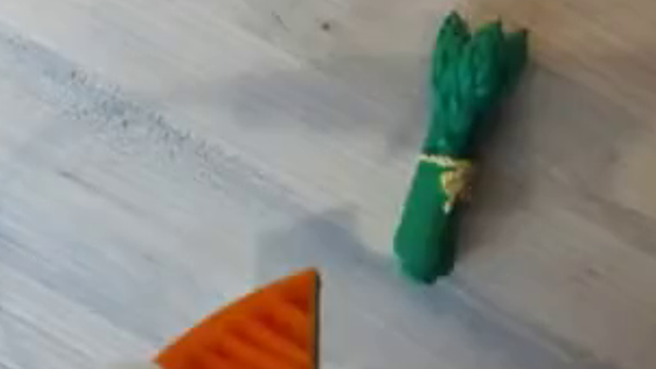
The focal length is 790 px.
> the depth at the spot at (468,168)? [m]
Its depth is about 0.307 m.
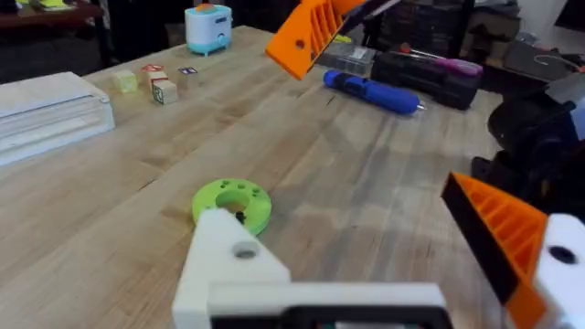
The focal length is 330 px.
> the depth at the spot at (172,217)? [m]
Its depth is about 0.375 m.
